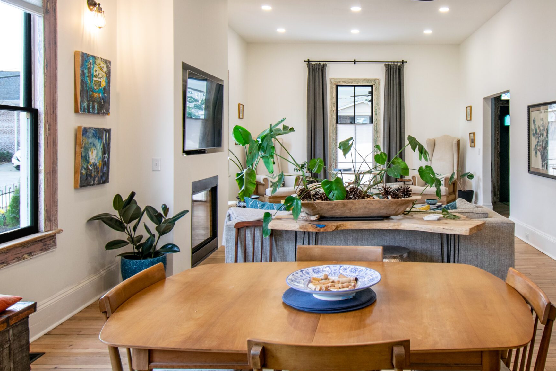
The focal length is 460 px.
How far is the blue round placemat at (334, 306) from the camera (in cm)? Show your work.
Edges: (282, 298), (376, 299)
Real size ≈ 31.5 cm
Size in pixels = √((376 − 282)² + (299 − 298)²) = 94 px
Distance = focal length × real size / size in pixels = 460 × 31.5 / 94 = 154.1 cm
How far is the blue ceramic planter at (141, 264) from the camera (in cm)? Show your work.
Edges: (121, 272), (166, 255)
Real size ≈ 37.4 cm
Size in pixels = √((166 − 121)² + (272 − 255)²) = 48 px
Distance = focal length × real size / size in pixels = 460 × 37.4 / 48 = 358.4 cm
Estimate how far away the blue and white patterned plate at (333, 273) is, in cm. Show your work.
Edges: (286, 279), (380, 279)
Real size ≈ 35.0 cm
Size in pixels = 380 − 286 = 94 px
Distance = focal length × real size / size in pixels = 460 × 35.0 / 94 = 171.3 cm
